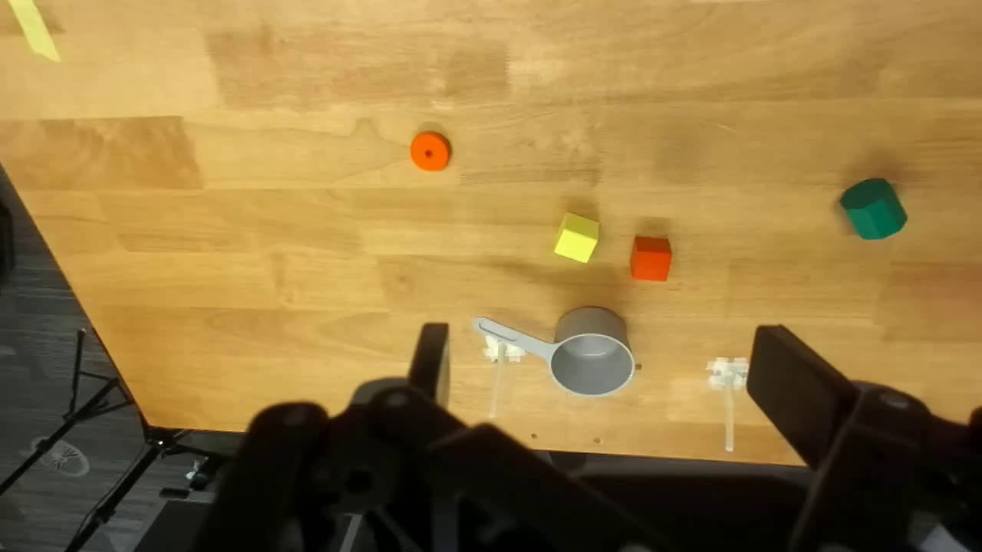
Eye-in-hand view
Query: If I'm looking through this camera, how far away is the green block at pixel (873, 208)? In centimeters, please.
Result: 46.8 cm
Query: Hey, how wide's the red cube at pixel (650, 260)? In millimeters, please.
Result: 37 mm
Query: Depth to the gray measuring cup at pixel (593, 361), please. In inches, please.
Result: 24.5 in
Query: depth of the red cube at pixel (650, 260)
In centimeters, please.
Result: 52.9 cm
